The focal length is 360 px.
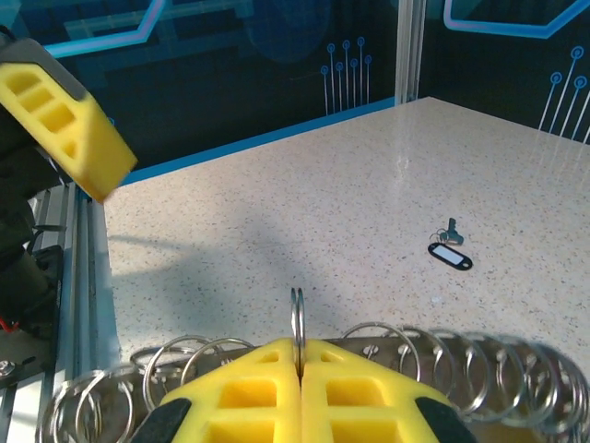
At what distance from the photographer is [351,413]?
0.059 meters

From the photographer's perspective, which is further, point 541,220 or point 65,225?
point 65,225

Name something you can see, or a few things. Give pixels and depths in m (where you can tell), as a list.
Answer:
- dark-tagged key [450,254]: 0.386 m
- ring [297,314]

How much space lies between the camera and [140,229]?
0.494 meters

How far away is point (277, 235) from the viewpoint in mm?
449

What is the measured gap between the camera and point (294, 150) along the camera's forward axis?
649 millimetres

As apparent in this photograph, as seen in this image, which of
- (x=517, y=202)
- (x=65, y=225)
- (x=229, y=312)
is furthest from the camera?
(x=65, y=225)

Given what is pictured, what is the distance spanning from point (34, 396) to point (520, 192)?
1.877 feet

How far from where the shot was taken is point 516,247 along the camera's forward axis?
0.386 m

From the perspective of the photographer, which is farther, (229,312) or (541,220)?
(541,220)

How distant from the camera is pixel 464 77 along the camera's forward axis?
719 millimetres

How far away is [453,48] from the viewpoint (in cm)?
72.1

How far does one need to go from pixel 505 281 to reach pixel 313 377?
0.344m

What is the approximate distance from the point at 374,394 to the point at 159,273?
1.258 ft

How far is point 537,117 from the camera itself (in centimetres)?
61.3

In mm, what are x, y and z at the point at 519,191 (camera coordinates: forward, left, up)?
(471, -293, 44)

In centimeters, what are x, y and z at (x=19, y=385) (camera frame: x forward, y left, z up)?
(31.1, 24.1, -13.9)

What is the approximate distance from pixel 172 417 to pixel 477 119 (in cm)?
75.7
